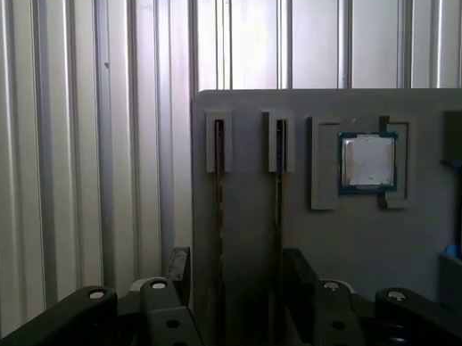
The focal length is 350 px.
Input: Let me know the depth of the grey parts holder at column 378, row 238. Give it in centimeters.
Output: 22.8 cm
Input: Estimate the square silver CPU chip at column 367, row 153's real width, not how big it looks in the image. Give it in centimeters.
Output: 3.4 cm
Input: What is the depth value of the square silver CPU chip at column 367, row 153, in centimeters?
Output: 21.3 cm
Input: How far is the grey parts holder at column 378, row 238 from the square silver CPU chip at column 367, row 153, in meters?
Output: 0.059 m
